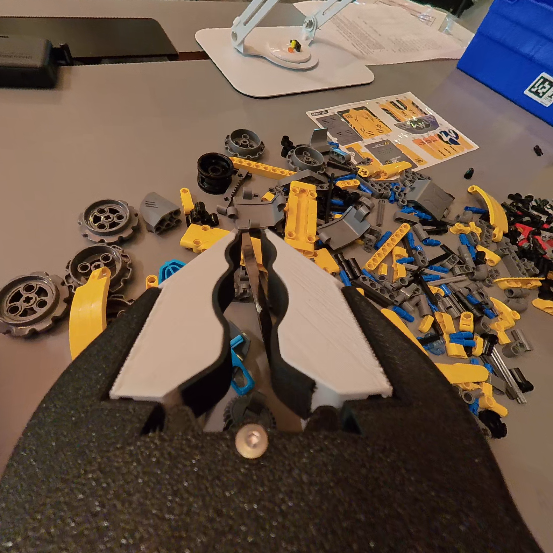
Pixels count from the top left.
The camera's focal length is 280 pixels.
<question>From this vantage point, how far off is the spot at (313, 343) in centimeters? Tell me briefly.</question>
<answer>7.8 cm from the camera.</answer>
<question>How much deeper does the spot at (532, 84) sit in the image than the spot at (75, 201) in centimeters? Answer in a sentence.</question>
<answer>Depth difference is 24.0 cm.</answer>
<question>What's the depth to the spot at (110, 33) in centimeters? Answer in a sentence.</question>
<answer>I'd estimate 32.0 cm.</answer>
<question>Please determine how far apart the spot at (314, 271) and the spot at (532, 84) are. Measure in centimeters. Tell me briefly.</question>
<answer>Looks like 57.5 cm.</answer>
